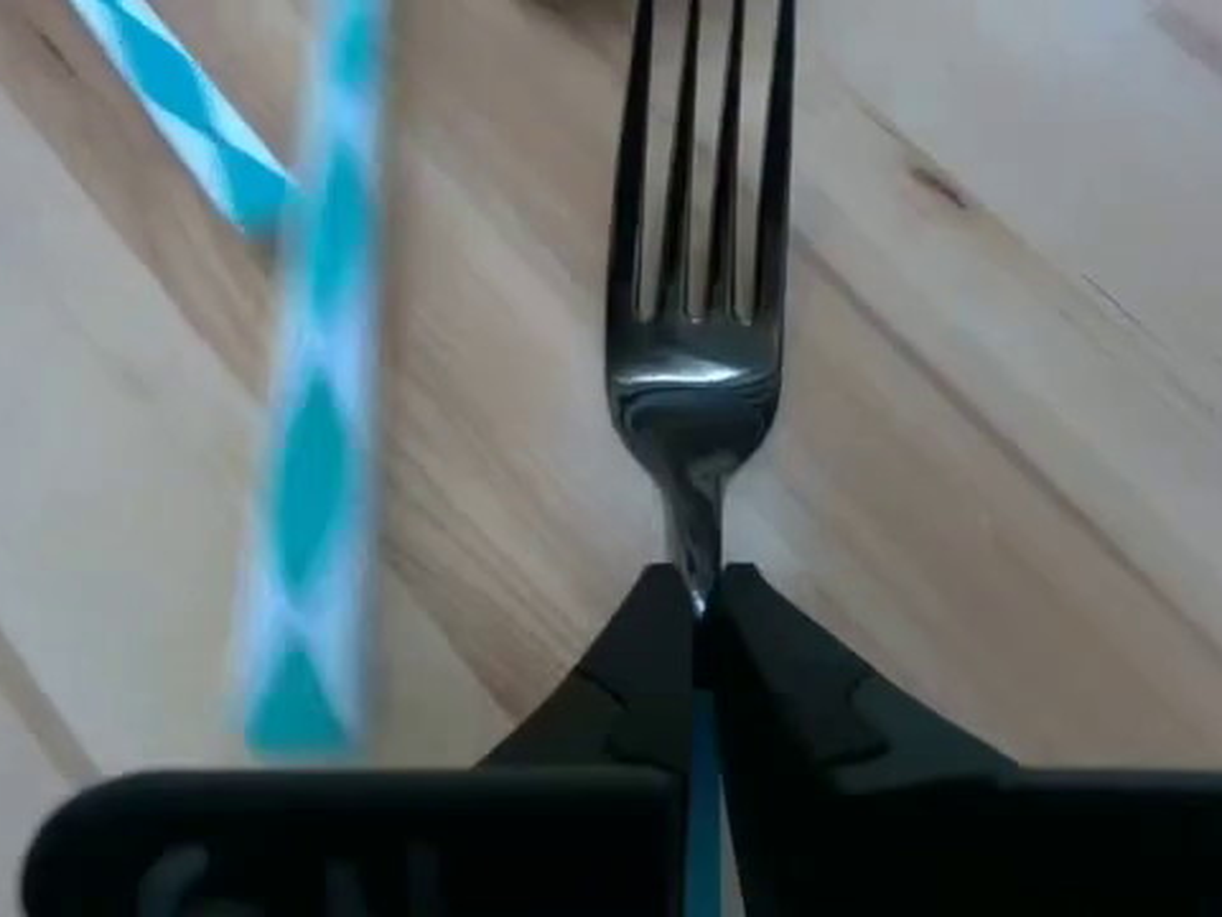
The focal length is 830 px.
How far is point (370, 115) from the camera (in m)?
0.119
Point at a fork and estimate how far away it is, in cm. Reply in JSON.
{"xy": [693, 357], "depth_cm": 11.7}
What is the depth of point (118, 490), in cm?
11.3
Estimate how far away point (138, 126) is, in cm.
12.5
